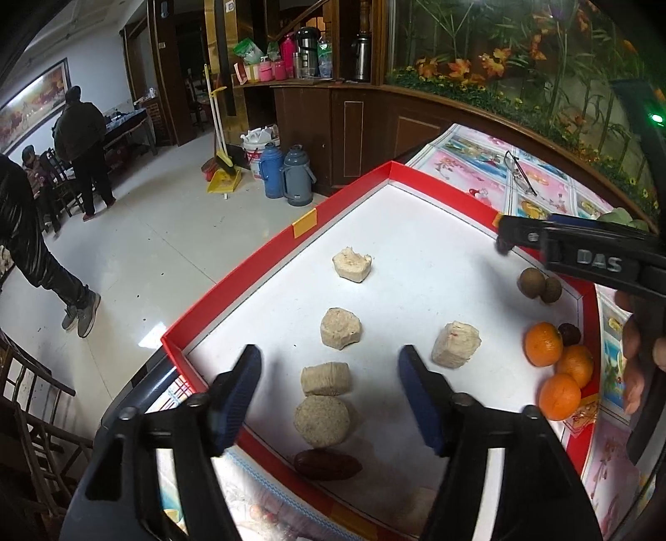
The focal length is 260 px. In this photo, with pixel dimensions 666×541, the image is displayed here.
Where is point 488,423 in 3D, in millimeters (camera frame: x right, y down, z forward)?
(50, 44, 60)

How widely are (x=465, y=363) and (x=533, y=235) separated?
8.4cm

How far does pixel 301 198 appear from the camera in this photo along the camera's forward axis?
56.77 inches

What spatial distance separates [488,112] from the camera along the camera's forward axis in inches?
31.18

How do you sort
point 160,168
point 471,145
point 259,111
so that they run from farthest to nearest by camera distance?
1. point 160,168
2. point 259,111
3. point 471,145

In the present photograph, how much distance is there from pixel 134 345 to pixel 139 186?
186.6 cm

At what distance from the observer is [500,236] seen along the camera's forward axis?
129 mm

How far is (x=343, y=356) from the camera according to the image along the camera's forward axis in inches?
5.50

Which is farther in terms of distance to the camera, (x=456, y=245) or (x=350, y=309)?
(x=456, y=245)

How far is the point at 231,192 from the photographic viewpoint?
5.333 feet

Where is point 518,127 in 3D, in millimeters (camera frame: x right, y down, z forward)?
(805, -659, 725)

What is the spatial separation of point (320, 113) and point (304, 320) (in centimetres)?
132.3

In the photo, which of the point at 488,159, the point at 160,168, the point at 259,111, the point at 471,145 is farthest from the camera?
the point at 160,168

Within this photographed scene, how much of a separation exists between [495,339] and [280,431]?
0.477ft

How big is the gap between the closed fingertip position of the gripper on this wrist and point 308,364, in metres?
0.017

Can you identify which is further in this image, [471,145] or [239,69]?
[239,69]

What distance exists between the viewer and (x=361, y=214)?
0.710 feet

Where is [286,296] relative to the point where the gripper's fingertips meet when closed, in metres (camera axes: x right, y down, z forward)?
(-0.028, -0.025, 0.033)

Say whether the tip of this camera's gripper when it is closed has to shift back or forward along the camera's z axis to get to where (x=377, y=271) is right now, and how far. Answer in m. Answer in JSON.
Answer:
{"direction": "forward", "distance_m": 0.047}

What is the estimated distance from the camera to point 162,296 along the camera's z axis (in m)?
1.090

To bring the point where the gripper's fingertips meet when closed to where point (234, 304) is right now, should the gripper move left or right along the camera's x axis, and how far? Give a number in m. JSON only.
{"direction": "left", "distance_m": 0.060}

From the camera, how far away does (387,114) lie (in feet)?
3.505

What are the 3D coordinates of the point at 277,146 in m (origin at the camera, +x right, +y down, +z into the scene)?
(-0.337, -0.860, 1.445)

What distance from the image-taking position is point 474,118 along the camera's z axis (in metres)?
0.828

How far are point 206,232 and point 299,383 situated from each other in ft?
4.843

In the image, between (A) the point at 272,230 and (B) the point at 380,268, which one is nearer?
(B) the point at 380,268
